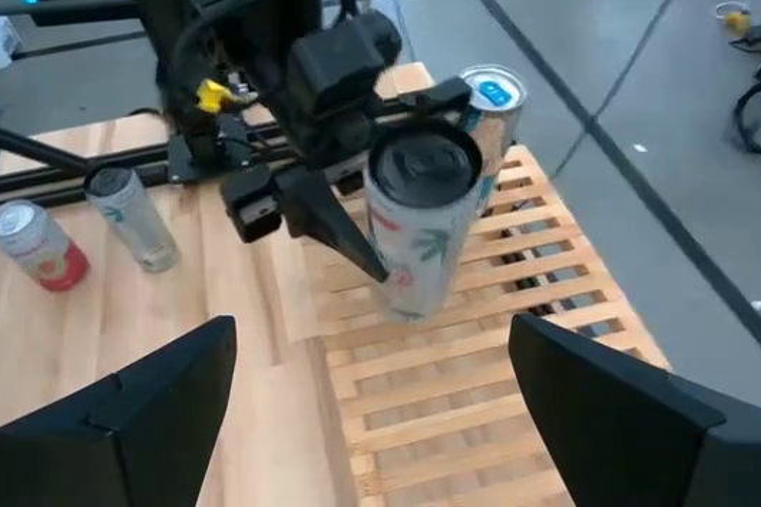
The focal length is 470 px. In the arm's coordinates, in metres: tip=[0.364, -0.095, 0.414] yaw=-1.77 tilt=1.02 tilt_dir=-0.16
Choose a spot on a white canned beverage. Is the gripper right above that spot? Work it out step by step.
White canned beverage: pixel (422, 172)
Going straight down, the gripper lands: below the picture
Offset right in the picture ≈ 0.031 m
Offset up in the picture ≈ 0.132 m
Picture right, in the arm's axes = (cos(yaw), sin(yaw)) = (cos(-1.77), sin(-1.77)) = (-0.198, -0.980)
Picture up, in the arm's axes = (-sin(yaw), cos(yaw)) = (0.980, -0.198)
Move = offset right × picture right + offset up × picture up = 0.031 × (-0.198, -0.980) + 0.132 × (0.980, -0.198) = (0.123, -0.057) m
New position = tip + move = (0.364, -0.095) + (0.123, -0.057) = (0.487, -0.152) m
Length of the move = √(0.123² + (-0.057)²) = 0.136 m
Lined up (within 0.02 m)? 0.136 ≥ 0.02, so no
